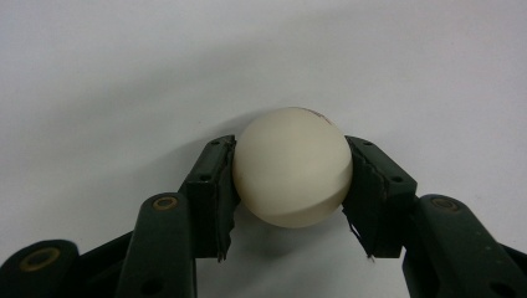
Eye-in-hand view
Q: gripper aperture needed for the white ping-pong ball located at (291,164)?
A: 3.3cm, roughly.
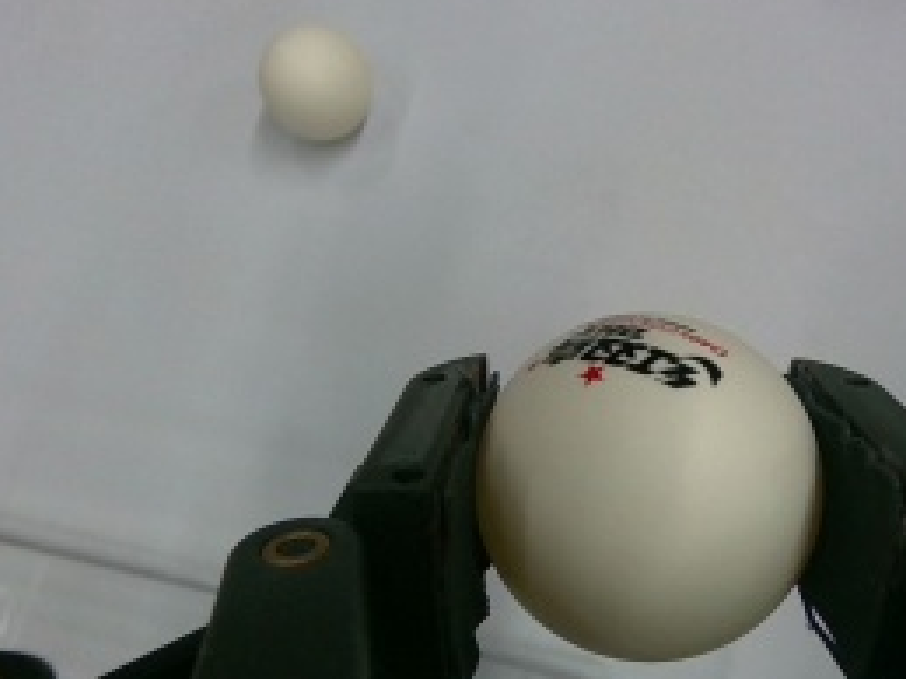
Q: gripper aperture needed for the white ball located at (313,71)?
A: 3.7cm, roughly.
